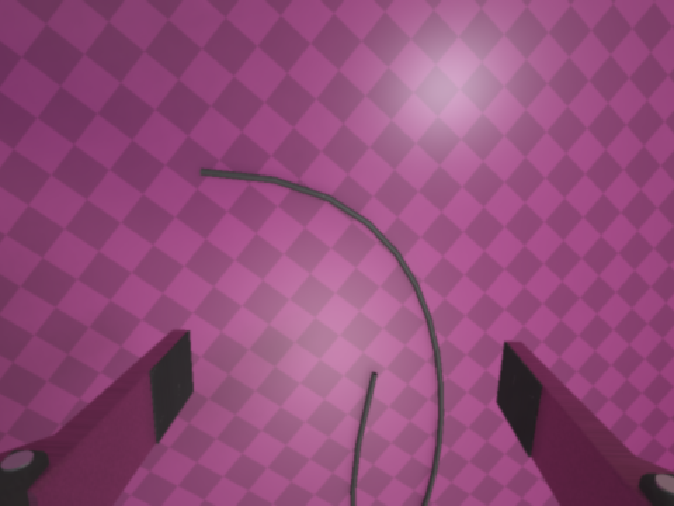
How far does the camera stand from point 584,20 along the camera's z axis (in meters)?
0.246

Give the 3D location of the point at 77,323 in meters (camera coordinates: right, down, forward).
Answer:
(-0.153, 0.042, 0.238)

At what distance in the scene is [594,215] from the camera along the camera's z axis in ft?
0.901

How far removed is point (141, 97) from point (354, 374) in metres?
0.212

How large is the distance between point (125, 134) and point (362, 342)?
19.0 centimetres

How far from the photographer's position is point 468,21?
23.6 centimetres

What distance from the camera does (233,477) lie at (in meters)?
0.274

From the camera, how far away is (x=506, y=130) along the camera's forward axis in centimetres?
25.3

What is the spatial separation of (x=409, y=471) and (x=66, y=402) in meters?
0.236

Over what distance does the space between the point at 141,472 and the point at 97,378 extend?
72 millimetres

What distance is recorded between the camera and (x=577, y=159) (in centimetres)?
26.4

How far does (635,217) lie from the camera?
280mm

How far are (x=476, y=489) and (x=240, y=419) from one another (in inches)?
7.60

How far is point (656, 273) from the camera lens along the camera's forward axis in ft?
0.958

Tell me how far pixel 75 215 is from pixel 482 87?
9.91 inches

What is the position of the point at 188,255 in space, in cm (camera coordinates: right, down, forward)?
(-8.9, 0.1, 23.9)

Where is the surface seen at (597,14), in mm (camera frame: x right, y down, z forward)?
(164, -150, 246)

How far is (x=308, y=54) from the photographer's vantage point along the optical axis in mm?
226
